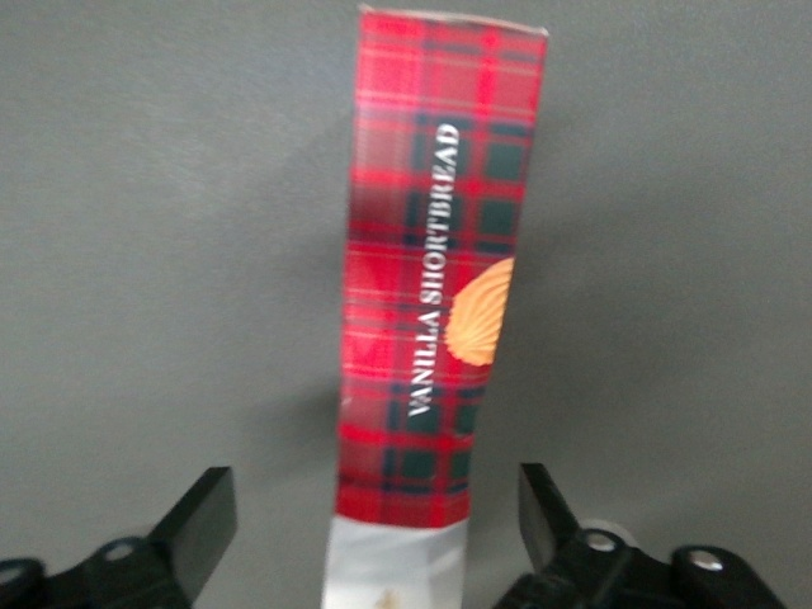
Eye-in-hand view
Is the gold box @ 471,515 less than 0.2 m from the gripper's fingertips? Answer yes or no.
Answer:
can't see any gold box
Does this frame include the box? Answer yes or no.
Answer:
yes
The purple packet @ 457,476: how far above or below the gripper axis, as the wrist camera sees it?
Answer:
purple packet not found
